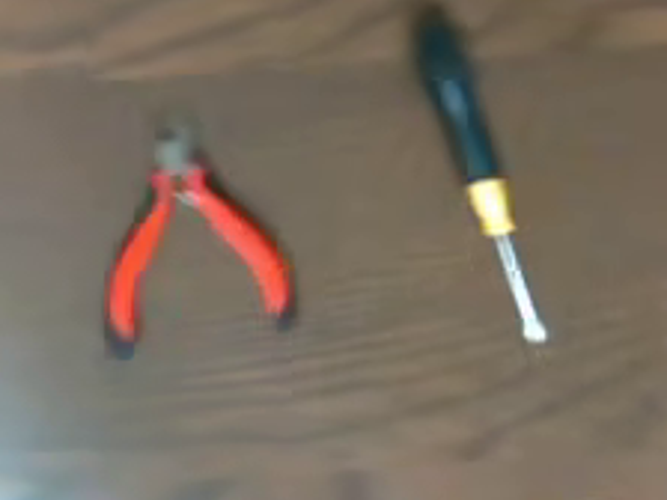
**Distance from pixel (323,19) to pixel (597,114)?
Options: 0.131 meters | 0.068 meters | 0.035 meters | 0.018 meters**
0.131 meters

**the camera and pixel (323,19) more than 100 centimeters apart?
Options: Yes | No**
No

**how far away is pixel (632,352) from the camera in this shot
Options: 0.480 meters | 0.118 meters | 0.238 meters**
0.480 meters

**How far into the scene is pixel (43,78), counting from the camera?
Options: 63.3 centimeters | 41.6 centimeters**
41.6 centimeters

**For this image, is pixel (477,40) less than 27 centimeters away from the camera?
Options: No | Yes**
No

